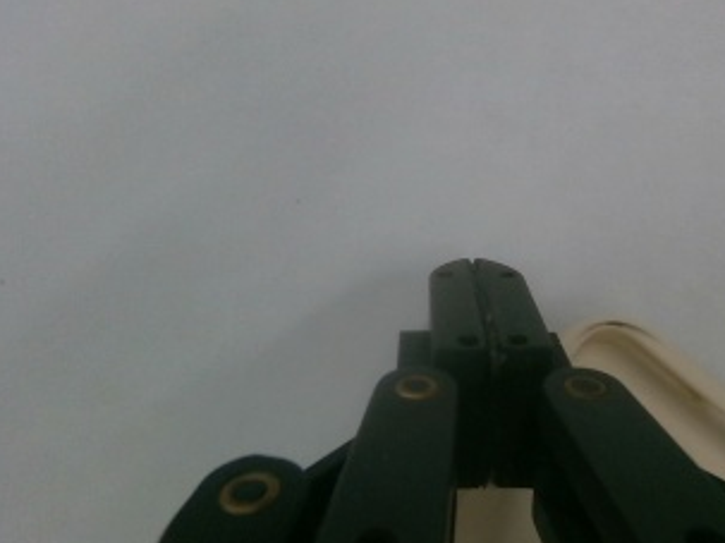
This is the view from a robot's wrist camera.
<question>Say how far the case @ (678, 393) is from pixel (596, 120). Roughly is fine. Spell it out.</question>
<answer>Seven centimetres</answer>
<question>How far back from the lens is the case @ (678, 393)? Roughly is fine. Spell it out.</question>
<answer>Nine centimetres</answer>
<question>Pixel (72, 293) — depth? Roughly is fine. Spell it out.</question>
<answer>Eleven centimetres</answer>
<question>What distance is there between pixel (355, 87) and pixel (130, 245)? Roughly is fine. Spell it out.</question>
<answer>Six centimetres</answer>
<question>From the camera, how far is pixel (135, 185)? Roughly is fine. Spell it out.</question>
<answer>Twelve centimetres</answer>
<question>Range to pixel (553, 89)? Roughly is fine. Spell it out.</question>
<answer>Thirteen centimetres</answer>
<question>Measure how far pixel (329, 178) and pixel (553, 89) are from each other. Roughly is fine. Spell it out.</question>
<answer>Six centimetres</answer>
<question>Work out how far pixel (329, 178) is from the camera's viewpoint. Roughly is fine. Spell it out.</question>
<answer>Twelve centimetres</answer>
